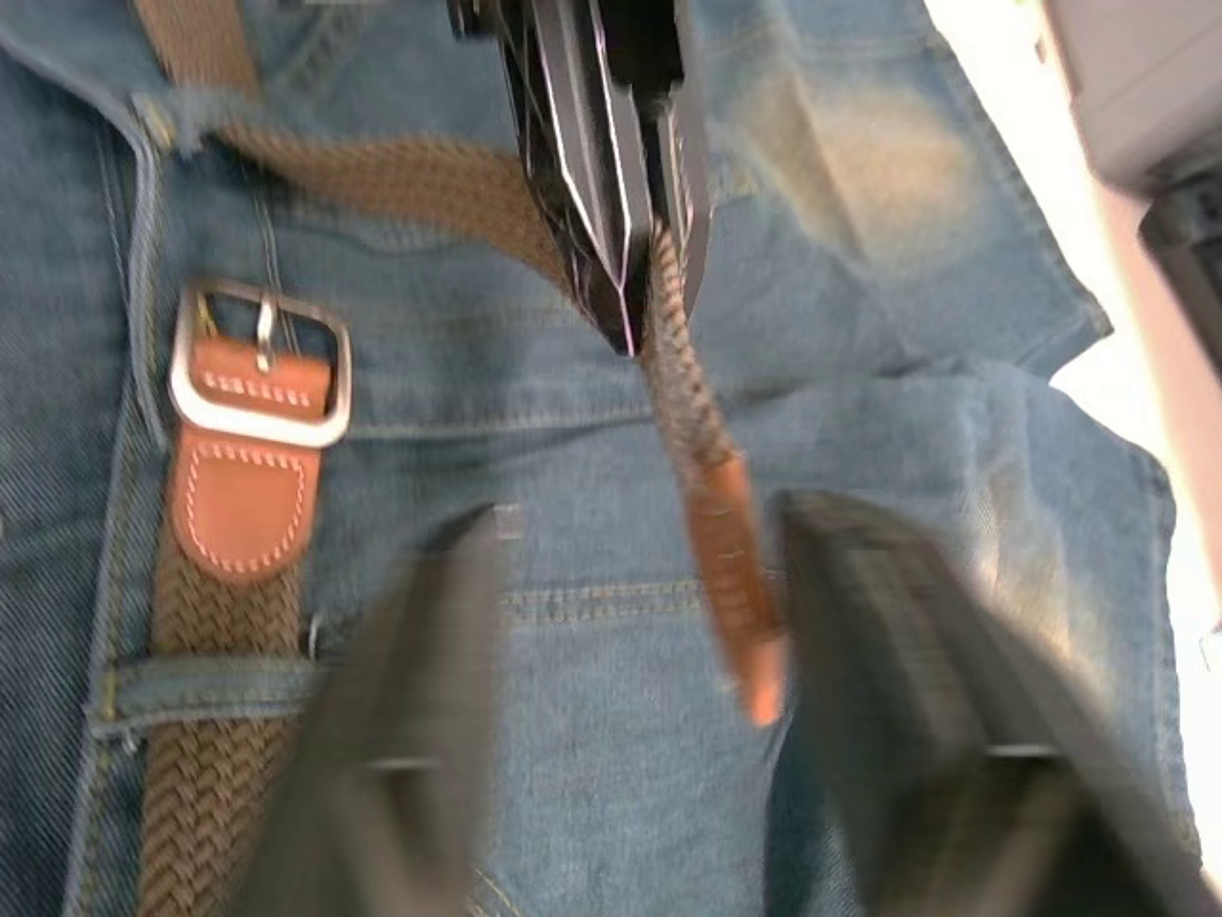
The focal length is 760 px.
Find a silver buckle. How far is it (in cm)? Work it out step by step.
Location: (316, 434)
Edge pixels: (174, 347), (350, 379)
Size in pixels = √((350 - 174)² + (379 - 347)²) = 179 px
Physical size ≈ 4.1 cm
Depth = focal length × physical size / size in pixels = 760 × 4.1 / 179 = 17.4 cm
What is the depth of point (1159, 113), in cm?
47.7
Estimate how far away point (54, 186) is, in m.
0.182
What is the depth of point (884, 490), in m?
0.285
